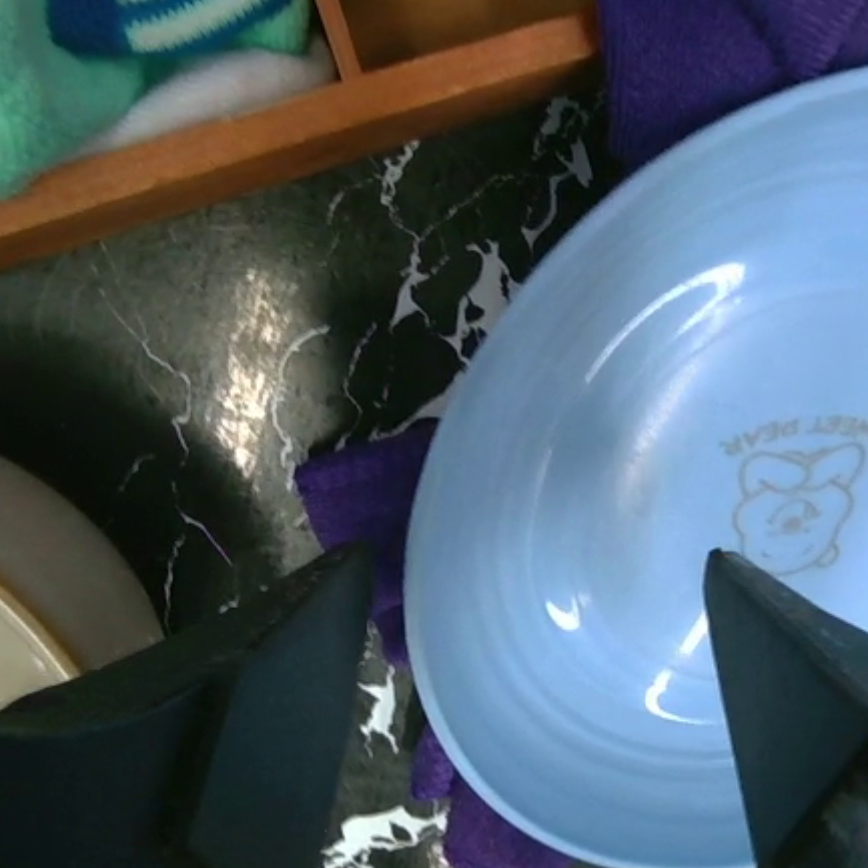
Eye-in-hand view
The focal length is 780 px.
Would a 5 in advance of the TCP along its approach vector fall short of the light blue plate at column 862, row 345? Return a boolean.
false
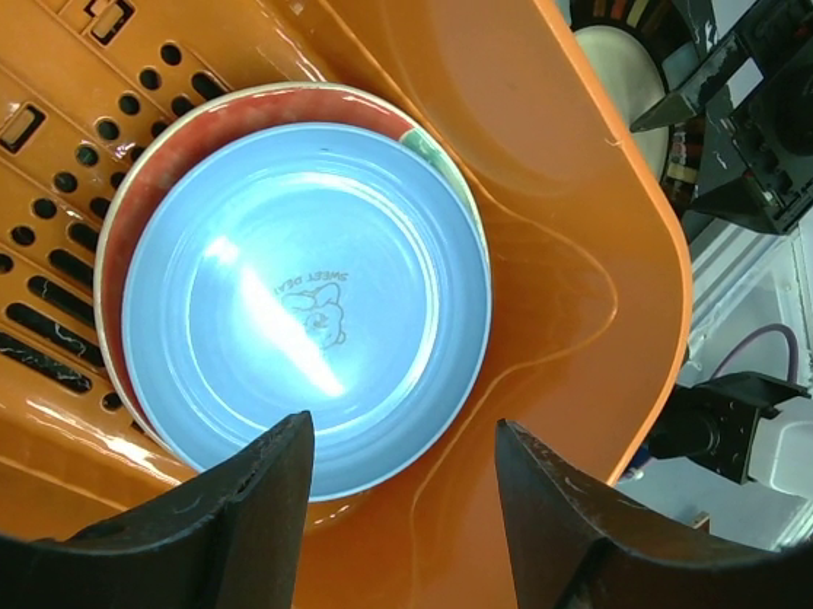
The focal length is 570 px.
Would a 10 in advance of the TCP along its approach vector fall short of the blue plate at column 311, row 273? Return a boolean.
false
